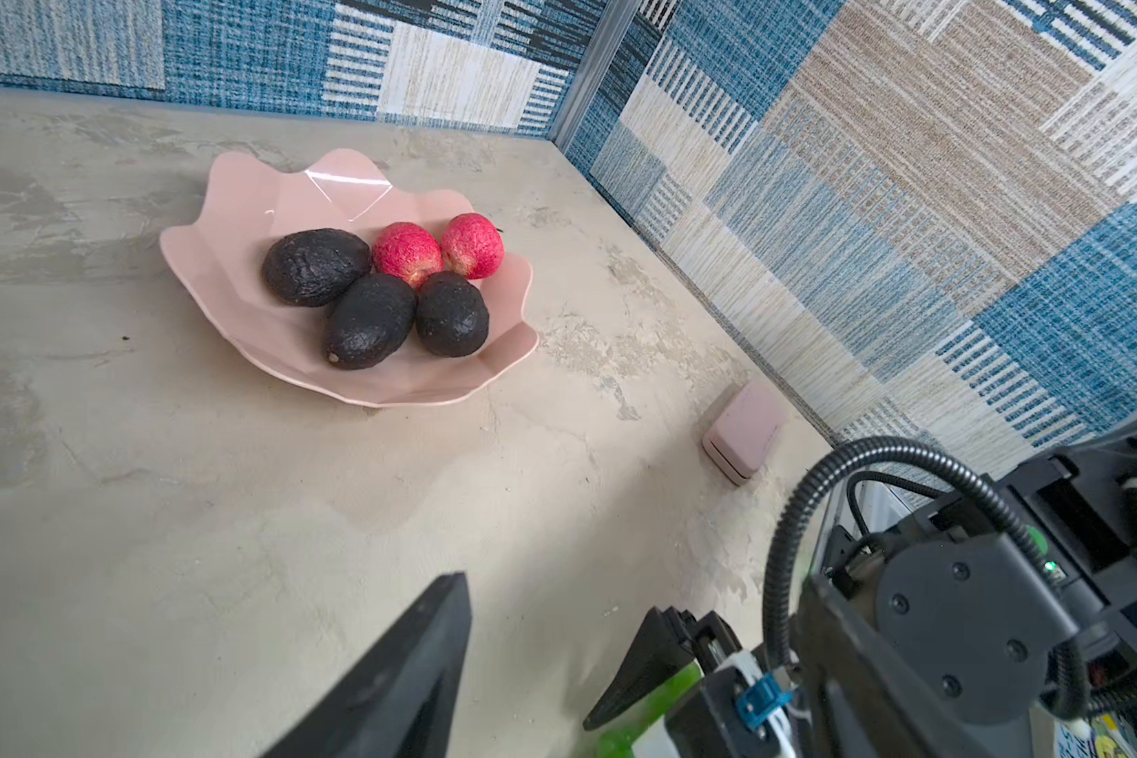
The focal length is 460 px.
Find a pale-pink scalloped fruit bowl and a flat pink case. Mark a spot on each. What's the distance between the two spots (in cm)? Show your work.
Pale-pink scalloped fruit bowl: at (230, 224), depth ≈ 32.8 cm
Flat pink case: at (746, 430), depth ≈ 55.2 cm
Difference in the image plane ≈ 45.9 cm
Depth difference = 55.2 − 32.8 = 22.4 cm
Total distance = √(difference in the image plane² + depth difference²) = √(45.9² + 22.4²) = 51.1 cm
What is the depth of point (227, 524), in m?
0.259
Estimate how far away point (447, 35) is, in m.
0.607
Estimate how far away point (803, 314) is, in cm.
74.6
